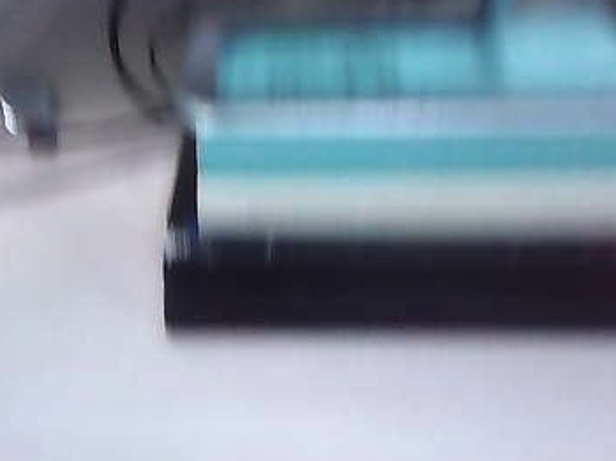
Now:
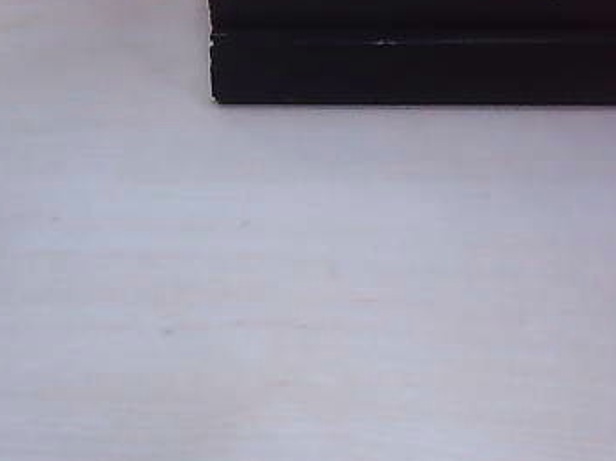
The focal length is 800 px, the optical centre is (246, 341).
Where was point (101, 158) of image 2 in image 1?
[76, 391]
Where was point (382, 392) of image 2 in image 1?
out of view
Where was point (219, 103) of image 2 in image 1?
[171, 333]
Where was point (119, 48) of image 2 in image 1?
[87, 278]
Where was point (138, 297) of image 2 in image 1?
out of view
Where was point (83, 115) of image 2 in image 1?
[60, 348]
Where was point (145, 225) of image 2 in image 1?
[113, 456]
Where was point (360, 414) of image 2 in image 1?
out of view
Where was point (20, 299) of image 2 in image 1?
out of view
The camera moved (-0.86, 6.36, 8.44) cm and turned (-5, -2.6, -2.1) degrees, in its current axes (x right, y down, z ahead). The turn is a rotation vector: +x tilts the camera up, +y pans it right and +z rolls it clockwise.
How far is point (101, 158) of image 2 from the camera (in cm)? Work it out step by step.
Same point in image 1: (76, 391)
Lens distortion: small
Without the rotation = (76, 391) rotated by (5, 2.6, 2.1) degrees = (113, 315)
Shift in y = 315 − 158 = 157 px
Pixels from centre = 315 − 341 = -26 px
Depth = (focal length × move down − pixels from centre × move ahead) / shift = (800 × 6.36 − (-26) × 8.44) / 157 = (5088 − (-219.44)) / 157 = 5307.44 / 157 = 33.8 cm
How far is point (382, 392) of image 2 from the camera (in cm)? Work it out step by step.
Same point in image 1: out of view, so can't triangulate
Depth by eye ≈ 24.4 cm
